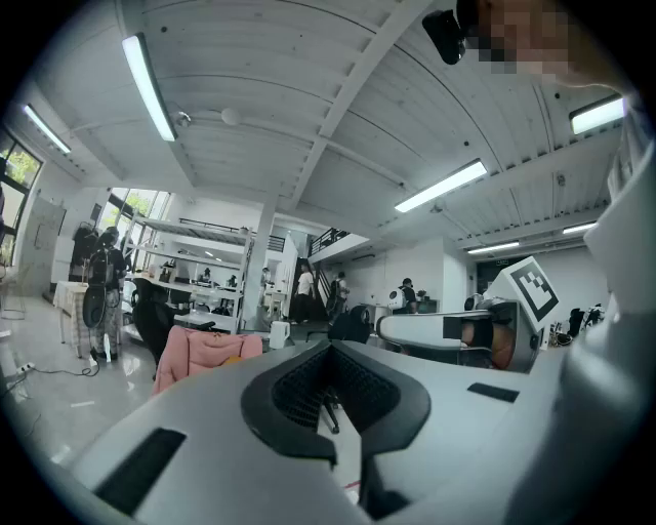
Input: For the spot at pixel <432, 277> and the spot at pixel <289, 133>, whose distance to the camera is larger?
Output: spot at pixel <432, 277>
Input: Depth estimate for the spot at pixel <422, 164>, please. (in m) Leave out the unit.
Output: 1.5
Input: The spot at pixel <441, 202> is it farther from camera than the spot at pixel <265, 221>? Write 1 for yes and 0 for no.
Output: 0
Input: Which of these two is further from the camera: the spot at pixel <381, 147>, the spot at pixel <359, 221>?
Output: spot at pixel <359, 221>
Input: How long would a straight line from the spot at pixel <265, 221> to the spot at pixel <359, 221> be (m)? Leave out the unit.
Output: 1.9
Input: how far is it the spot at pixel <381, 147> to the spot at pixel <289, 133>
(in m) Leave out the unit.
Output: 1.0
